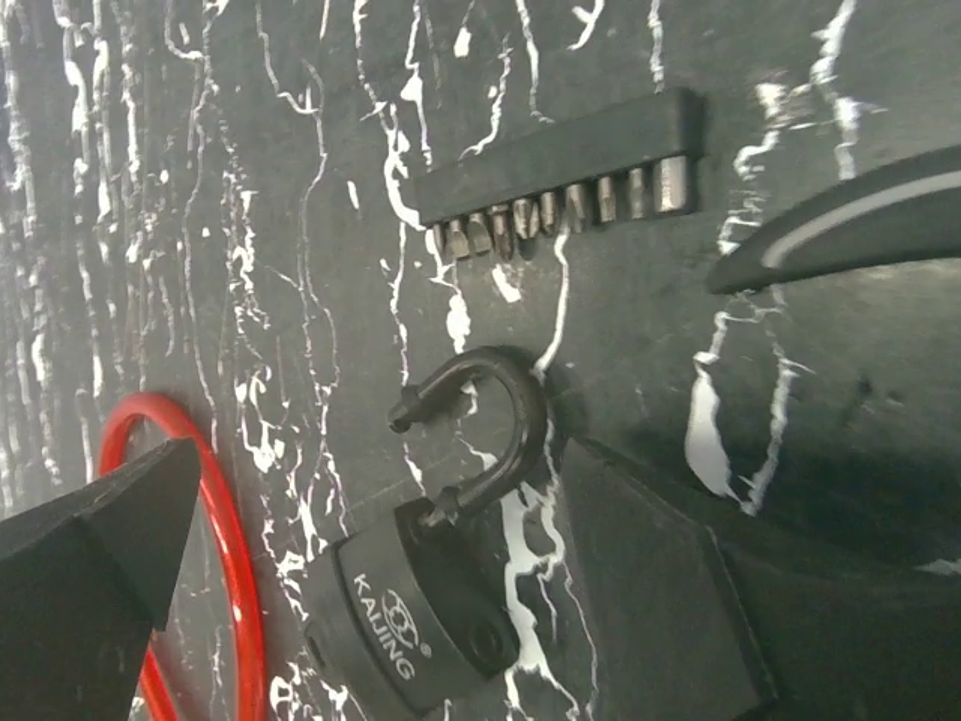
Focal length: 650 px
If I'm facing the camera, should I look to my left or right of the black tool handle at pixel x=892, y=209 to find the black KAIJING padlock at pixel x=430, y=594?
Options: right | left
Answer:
right
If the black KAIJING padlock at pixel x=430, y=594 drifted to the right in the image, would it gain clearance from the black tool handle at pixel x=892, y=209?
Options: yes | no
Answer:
no
